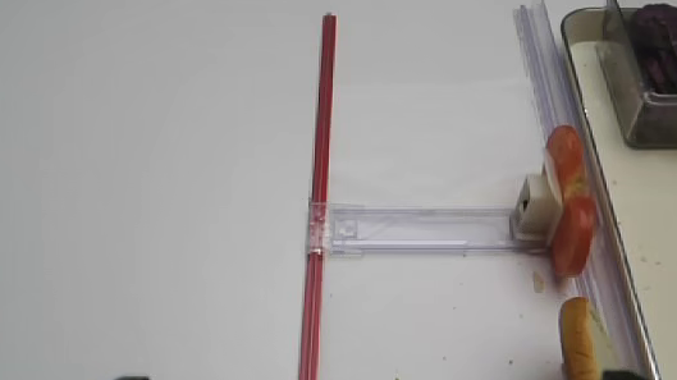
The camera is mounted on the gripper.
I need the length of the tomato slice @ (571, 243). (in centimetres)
About 4.6 centimetres.

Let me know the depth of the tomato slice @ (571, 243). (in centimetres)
About 34.7 centimetres.

